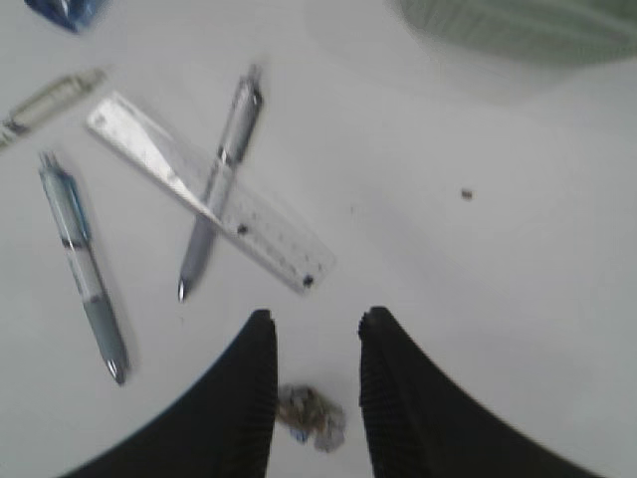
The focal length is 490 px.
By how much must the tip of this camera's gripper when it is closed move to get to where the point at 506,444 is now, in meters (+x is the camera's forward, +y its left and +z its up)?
(-0.055, -0.026, -0.005)

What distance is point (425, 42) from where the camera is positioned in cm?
28.3

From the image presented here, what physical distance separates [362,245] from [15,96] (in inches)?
8.93

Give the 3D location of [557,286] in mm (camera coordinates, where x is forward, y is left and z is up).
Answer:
(281, -136, -38)

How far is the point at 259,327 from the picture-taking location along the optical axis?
104mm

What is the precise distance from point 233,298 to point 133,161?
97mm

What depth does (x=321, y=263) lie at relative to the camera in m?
0.288

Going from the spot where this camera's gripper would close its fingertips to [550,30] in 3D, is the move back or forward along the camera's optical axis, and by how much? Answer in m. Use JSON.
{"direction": "forward", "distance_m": 0.087}

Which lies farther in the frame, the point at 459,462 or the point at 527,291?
the point at 527,291

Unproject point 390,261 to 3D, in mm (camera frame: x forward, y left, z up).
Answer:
(286, -41, -24)

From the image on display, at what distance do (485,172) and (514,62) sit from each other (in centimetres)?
6.4

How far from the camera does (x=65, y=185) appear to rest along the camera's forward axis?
287mm

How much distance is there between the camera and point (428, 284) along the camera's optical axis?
28.5 cm

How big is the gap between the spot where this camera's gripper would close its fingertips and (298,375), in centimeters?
18.4

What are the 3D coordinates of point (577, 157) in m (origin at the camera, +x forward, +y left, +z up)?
(0.279, -0.146, 0.035)

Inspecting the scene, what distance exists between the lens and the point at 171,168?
0.911 ft

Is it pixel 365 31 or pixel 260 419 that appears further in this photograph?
pixel 365 31

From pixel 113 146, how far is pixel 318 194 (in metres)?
0.118

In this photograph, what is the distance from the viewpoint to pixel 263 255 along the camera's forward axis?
286 mm

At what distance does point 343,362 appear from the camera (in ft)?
0.950

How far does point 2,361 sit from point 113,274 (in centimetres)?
8.9

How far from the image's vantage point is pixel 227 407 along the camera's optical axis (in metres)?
0.076

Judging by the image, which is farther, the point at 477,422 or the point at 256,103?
the point at 256,103

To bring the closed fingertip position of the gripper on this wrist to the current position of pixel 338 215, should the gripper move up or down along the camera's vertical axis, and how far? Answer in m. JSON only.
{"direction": "up", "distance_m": 0.028}

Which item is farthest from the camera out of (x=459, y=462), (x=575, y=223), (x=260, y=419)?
(x=575, y=223)

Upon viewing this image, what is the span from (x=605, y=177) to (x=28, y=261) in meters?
0.341

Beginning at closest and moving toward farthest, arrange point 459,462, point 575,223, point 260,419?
point 459,462 < point 260,419 < point 575,223
